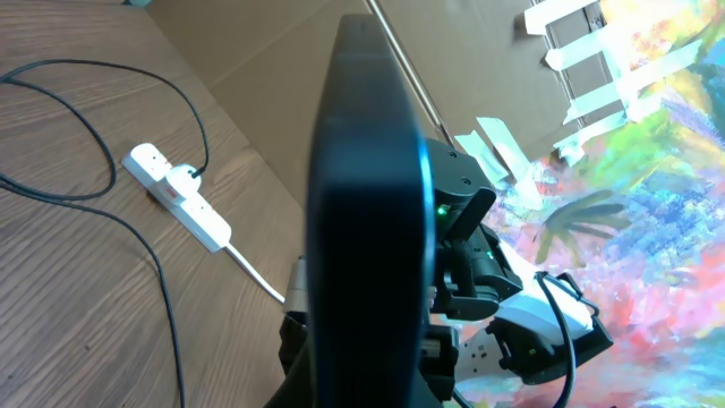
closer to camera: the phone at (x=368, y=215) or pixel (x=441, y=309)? The phone at (x=368, y=215), it seems.
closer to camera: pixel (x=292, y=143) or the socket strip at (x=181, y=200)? The socket strip at (x=181, y=200), it seems.
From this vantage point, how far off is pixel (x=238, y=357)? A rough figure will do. About 57 cm.
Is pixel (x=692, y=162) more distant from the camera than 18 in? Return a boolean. True
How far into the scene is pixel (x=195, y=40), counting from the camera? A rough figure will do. The camera is 87 cm from pixel (x=195, y=40).
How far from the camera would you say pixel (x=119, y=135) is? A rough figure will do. 58 cm or so.
